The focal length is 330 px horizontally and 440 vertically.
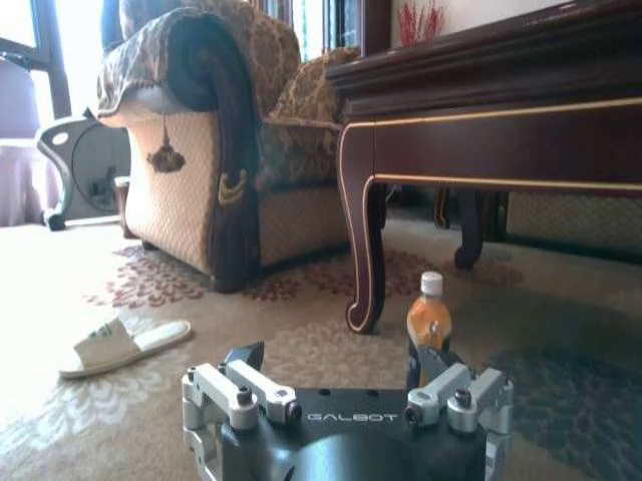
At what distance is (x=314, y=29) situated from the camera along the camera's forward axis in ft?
11.476

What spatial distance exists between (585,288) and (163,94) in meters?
1.440

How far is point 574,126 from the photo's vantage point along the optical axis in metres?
0.516

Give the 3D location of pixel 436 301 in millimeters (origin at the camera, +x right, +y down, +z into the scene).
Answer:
(161, 62, 477)

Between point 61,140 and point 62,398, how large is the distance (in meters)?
2.006

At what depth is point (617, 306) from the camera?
98.0cm

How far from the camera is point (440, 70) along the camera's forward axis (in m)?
0.637

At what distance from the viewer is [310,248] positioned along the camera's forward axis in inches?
53.82

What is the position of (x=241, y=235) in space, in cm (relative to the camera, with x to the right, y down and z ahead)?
(-29.1, -2.1, 111.3)

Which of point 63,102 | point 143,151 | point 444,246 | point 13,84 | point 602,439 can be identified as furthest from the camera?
point 63,102

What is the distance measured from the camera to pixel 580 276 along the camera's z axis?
1229 mm

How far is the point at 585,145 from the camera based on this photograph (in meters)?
0.509

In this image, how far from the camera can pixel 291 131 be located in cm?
118.0

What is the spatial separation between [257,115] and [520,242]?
1346 mm

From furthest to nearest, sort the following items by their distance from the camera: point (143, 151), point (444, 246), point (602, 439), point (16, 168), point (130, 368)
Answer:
point (16, 168)
point (444, 246)
point (143, 151)
point (130, 368)
point (602, 439)

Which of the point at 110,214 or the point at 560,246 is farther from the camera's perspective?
the point at 110,214

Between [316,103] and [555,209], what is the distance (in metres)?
1.174

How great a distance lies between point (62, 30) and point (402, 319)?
3.476 m

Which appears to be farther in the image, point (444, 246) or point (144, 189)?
point (444, 246)

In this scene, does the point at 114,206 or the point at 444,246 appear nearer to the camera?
the point at 444,246

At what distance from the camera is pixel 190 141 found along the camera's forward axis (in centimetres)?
108.7

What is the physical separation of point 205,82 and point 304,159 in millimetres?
392

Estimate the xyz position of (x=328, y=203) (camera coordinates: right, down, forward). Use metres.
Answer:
(0.008, -0.128, 1.382)
